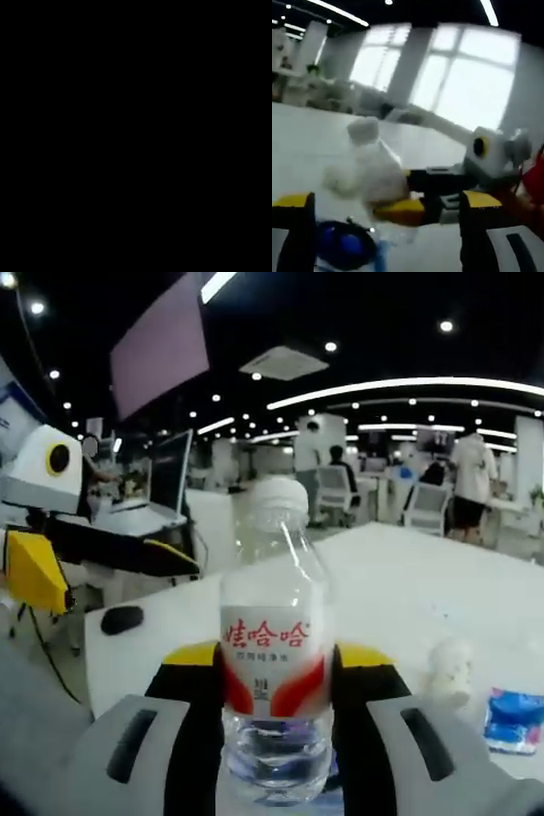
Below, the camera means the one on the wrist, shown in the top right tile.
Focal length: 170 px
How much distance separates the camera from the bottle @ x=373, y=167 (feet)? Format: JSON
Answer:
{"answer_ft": 0.5}
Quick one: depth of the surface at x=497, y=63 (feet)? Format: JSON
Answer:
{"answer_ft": 6.9}
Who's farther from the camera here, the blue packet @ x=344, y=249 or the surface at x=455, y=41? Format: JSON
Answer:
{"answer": "surface at x=455, y=41"}
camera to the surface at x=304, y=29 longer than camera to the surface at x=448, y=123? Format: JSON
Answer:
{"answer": true}
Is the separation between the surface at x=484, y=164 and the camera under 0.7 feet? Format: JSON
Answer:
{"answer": true}
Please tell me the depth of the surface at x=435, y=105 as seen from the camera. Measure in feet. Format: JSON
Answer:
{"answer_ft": 9.1}
